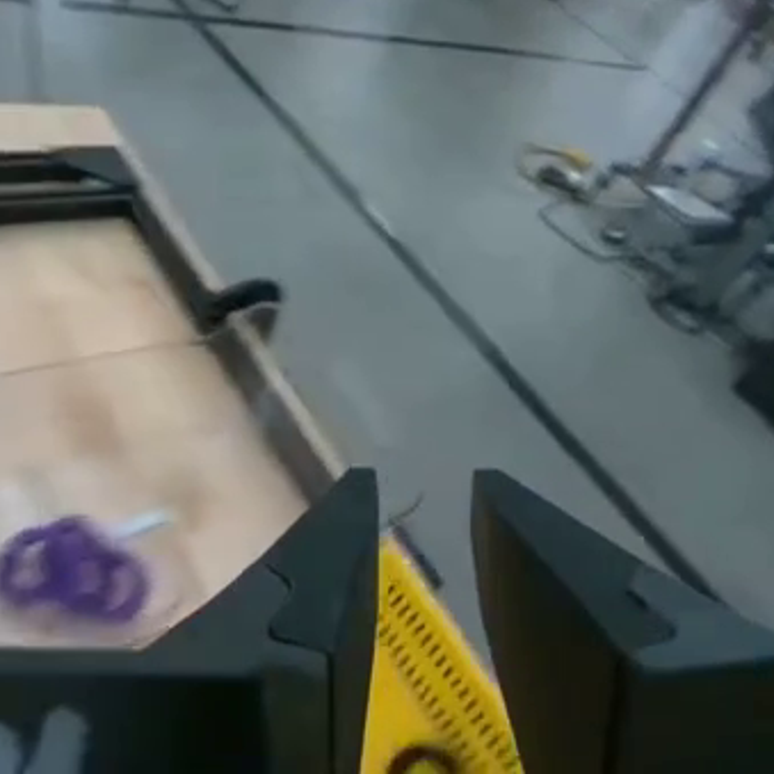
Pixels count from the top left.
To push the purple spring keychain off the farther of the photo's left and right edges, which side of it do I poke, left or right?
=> left
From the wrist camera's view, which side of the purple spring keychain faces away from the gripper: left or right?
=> left
